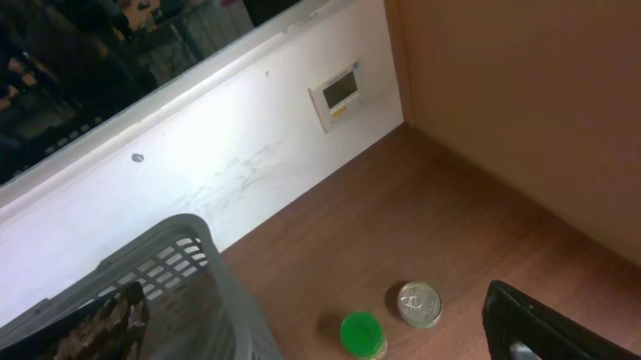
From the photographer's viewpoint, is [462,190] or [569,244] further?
[462,190]

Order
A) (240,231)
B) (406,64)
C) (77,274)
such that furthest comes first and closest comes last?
1. (240,231)
2. (406,64)
3. (77,274)

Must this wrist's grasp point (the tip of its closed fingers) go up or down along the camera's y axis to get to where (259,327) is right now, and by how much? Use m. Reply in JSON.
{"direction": "down", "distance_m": 0.220}

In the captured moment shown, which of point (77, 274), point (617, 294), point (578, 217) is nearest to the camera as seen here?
point (617, 294)

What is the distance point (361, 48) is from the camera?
68.0 cm

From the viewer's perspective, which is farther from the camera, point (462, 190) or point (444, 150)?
point (444, 150)

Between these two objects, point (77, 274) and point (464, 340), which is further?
point (77, 274)

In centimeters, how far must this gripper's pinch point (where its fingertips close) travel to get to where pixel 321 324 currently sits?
58.4

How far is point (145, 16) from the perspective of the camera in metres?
1.483

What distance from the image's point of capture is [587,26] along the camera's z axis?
1.300 ft

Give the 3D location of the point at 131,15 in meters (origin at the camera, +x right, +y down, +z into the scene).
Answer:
(-0.841, -0.740, 1.455)

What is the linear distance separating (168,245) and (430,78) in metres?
0.613

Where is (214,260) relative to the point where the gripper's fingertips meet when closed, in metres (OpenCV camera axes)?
(-0.141, 0.077, 0.350)

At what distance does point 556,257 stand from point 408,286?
0.268m

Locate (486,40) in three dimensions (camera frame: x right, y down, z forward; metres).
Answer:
(0.277, -0.227, 0.529)

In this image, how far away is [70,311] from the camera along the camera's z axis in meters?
0.502

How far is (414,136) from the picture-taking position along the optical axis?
0.854 metres

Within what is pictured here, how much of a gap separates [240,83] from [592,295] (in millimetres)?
693

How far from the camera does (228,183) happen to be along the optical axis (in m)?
0.699

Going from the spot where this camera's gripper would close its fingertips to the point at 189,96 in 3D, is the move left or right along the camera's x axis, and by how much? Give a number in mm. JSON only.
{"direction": "left", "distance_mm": 219}

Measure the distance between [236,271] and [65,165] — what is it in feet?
1.310

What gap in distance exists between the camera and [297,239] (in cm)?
76.0

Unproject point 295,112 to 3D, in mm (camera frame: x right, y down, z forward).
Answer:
(-46, -140, 685)

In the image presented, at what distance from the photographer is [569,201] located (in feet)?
1.891

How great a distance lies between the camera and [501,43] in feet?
1.671

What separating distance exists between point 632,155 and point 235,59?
61.2 centimetres

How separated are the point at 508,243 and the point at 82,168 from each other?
767 millimetres
